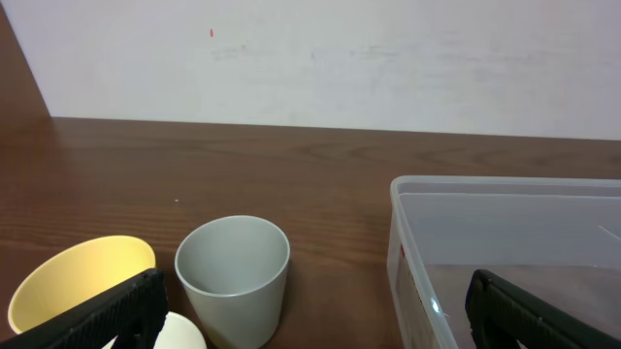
Prompt: From the camera, how far is the spot at pixel 335,147, in mm? A rough figure will do. Leave out the unit.
Response: 535

Prompt: How do the spot at pixel 204,175 and the spot at pixel 162,138 compare, which is closer to the camera?
Response: spot at pixel 204,175

Prompt: Camera-to-spot at pixel 548,57 range, in mm? A rough figure will do. Leave out the unit.
Response: 518

Prompt: From the camera, how far is the spot at pixel 410,46, in mm? A rough figure will do. Leave out the unit.
Response: 512

Prompt: Camera-to-spot at pixel 370,284 range, in mm? A rough figure will do. Leave out the unit.
Response: 301

